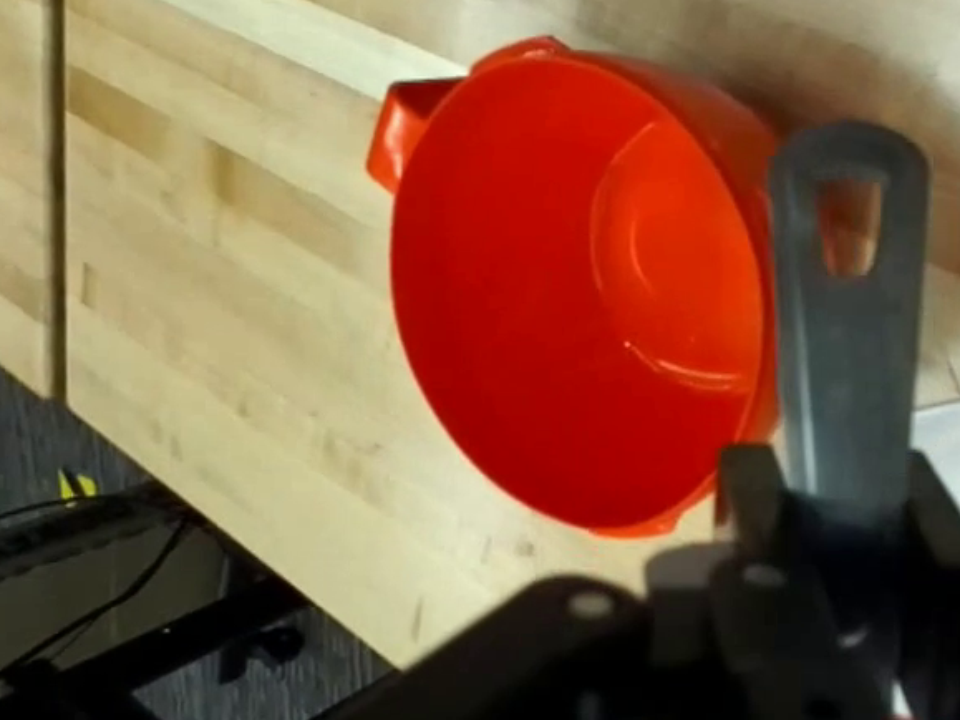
In the picture, if the handle located at [848, 314] slid a little to the left, would the sideways gap between the handle located at [848, 314] and the larger red cup located at [567, 165] widen?
(A) no (B) yes
(A)
The handle located at [848, 314] would fall on which page of a book spread, left or right, if the image is printed as-is?
(A) left (B) right
(B)
